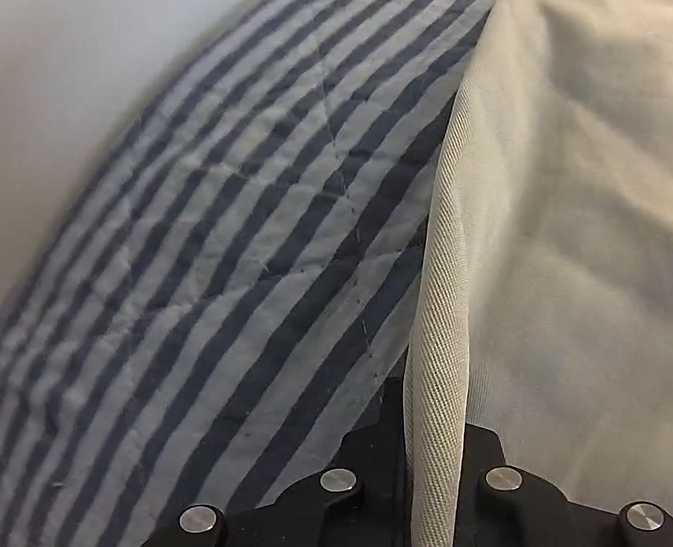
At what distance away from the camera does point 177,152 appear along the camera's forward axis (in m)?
0.219

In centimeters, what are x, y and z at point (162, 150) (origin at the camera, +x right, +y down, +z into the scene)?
(-9.5, -6.4, 22.5)

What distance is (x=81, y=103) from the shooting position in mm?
282

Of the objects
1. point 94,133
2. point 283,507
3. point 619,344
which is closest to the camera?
point 283,507

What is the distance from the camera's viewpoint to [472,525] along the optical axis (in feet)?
0.221

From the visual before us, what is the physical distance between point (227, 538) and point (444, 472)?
0.135 feet

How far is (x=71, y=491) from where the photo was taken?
17.1 centimetres

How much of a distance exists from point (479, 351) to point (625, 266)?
59mm

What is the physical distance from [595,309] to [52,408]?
0.796ft

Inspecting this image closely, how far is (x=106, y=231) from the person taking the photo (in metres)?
0.218

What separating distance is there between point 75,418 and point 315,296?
5.23 inches

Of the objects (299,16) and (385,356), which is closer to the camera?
(385,356)

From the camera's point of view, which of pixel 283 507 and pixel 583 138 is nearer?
pixel 283 507

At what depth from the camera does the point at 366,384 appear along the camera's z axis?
153 mm

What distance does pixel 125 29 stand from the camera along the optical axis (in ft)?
0.898

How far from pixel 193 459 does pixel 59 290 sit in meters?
0.126

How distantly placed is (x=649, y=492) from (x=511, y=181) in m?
0.116

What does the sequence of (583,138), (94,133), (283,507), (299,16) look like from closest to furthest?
(283,507)
(583,138)
(299,16)
(94,133)

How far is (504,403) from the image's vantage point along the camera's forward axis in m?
0.133

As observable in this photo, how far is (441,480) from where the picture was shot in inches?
2.99

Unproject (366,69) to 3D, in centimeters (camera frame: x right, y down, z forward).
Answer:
(1.2, -9.8, 20.3)

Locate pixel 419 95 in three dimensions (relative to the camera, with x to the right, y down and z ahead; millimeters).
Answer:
(35, -79, 189)

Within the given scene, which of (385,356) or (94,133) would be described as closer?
(385,356)
